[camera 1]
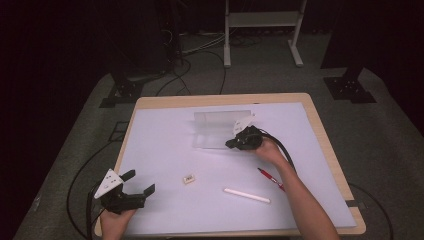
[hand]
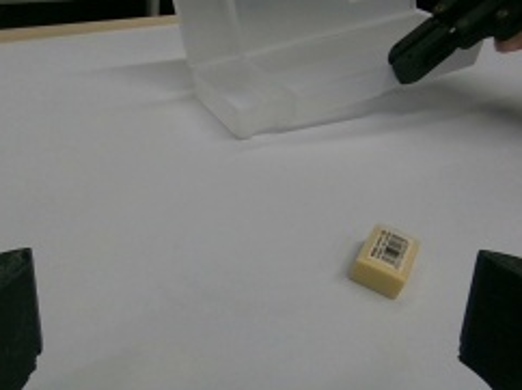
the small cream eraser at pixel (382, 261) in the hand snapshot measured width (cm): 2.3
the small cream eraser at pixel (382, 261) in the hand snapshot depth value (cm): 20.9
